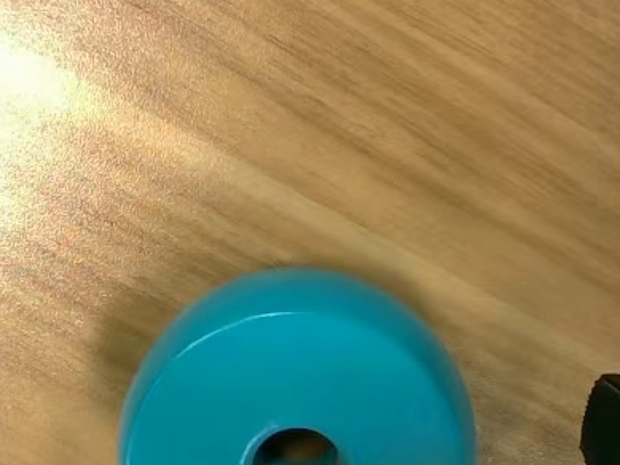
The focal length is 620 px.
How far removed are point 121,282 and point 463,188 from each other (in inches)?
2.61

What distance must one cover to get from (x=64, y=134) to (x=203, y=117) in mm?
26

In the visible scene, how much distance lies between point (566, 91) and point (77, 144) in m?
0.090

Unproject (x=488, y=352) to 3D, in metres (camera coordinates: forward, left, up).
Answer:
(0.122, -0.034, -0.023)

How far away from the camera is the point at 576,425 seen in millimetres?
126

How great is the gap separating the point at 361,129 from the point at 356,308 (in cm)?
3.3

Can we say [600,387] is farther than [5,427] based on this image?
No

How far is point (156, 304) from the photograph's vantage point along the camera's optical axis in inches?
4.65

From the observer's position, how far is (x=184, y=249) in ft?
0.381

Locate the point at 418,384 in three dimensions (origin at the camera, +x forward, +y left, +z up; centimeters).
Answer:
(10.1, -1.7, -2.4)

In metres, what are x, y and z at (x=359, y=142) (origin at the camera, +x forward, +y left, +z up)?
(0.113, -0.009, 0.017)

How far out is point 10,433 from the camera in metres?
0.123

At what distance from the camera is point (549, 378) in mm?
123

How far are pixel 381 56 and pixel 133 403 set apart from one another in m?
0.074

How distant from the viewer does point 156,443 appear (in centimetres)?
10.0

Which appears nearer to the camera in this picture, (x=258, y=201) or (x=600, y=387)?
(x=600, y=387)

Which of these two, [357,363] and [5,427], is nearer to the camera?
[357,363]

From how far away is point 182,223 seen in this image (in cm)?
11.5

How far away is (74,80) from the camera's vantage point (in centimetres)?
10.9

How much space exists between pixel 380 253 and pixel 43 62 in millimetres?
71

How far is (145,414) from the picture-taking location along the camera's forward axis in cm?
9.9
